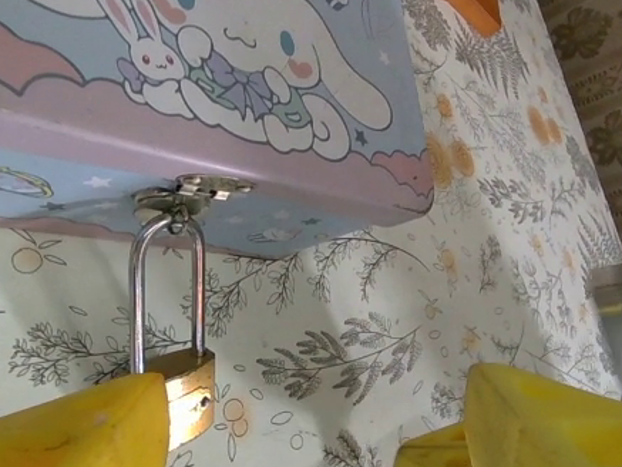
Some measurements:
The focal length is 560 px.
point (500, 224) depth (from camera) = 397 mm
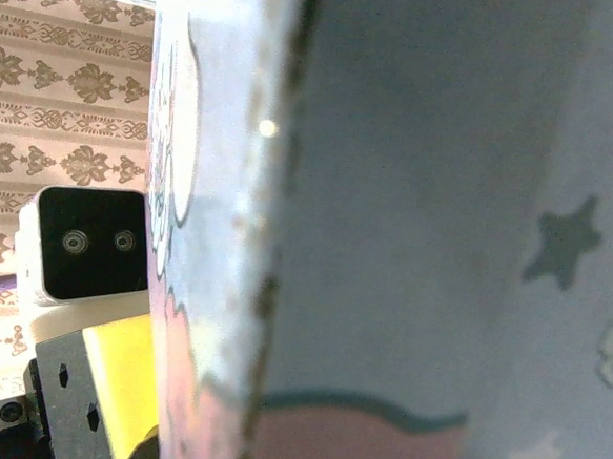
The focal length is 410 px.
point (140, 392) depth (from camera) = 81 mm
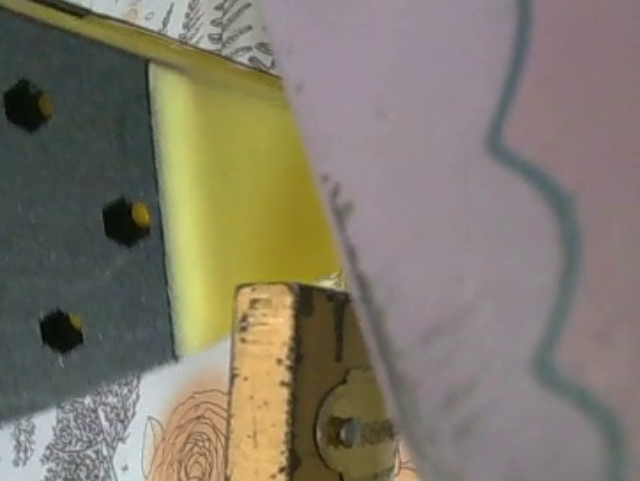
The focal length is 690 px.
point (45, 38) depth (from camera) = 81 mm
